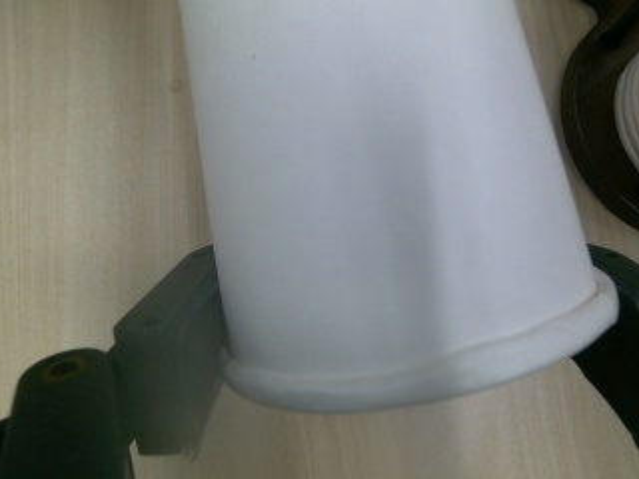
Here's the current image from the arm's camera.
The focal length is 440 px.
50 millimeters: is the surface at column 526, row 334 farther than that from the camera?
Yes.
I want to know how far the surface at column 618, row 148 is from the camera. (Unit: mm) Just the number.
158
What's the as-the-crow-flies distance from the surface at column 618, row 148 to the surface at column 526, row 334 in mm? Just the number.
139
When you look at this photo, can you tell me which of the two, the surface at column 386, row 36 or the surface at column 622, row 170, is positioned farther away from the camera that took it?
surface at column 622, row 170
